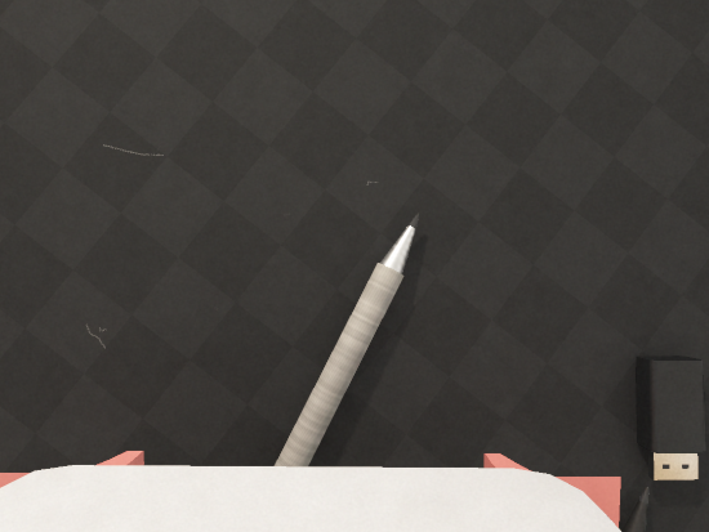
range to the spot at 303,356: 0.154 m
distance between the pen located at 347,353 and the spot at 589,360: 0.079 m
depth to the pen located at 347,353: 0.146 m
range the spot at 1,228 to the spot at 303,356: 0.100 m
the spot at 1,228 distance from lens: 0.151 m
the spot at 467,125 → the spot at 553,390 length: 0.090 m
